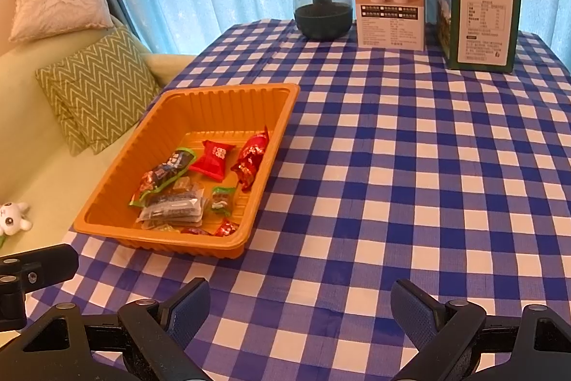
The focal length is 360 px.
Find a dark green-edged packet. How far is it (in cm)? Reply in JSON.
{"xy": [164, 175], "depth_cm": 44.8}
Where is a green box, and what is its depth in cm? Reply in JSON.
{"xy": [477, 8], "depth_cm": 49.5}
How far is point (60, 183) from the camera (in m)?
1.10
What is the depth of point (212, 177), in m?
0.46
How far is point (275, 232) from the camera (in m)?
0.40
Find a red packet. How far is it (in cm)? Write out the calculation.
Location: (215, 159)
Endpoints: (205, 176), (220, 142)
Span in the image = √((220 - 205)² + (176 - 142)²) = 37 px
Actual span ≈ 5.0 cm
Distance from the camera = focal length × actual span / span in the image = 360 × 5.0 / 37 = 48.6 cm
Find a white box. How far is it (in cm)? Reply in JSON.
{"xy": [388, 8], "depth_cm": 61.5}
